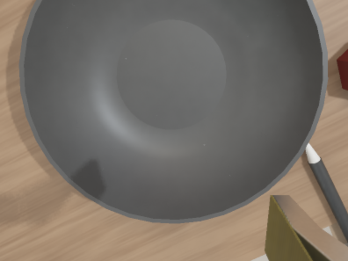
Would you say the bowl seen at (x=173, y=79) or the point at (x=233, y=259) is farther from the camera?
point at (x=233, y=259)
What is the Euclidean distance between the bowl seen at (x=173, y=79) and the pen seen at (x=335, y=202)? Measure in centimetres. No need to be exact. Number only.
16
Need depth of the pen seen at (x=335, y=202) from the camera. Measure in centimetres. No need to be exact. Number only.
28
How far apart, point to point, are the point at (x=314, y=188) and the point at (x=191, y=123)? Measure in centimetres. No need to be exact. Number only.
11
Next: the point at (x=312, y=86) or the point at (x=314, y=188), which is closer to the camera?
point at (x=312, y=86)
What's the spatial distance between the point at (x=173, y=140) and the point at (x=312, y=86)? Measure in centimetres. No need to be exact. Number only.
10
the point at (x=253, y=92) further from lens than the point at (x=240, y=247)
no
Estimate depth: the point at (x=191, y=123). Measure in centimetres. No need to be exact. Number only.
27
